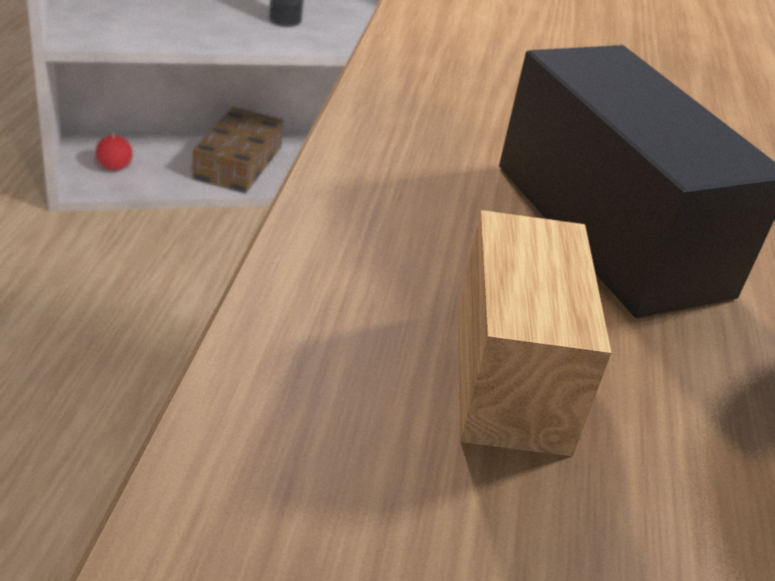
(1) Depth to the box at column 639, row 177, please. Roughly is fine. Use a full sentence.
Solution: The box at column 639, row 177 appears at a camera distance of 268 millimetres.
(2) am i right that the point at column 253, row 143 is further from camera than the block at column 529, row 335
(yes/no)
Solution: Yes
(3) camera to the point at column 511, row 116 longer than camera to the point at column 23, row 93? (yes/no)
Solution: No
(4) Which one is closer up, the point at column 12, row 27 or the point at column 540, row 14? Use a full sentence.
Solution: Depth-wise, of the point at column 12, row 27 and the point at column 540, row 14, the nearer is the point at column 540, row 14.
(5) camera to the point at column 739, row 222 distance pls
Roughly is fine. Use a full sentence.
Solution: The image puts the point at column 739, row 222 at a depth of 270 millimetres.
